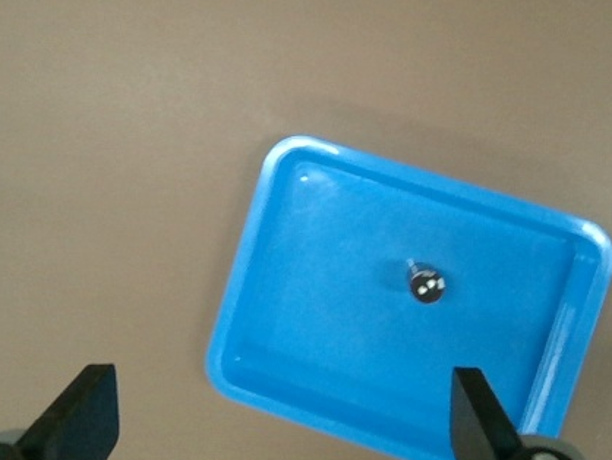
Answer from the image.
Q: I want to know how far the blue tray is from the camera.
A: Around 566 mm.
Q: Find the true width of the blue tray.
A: 338 mm
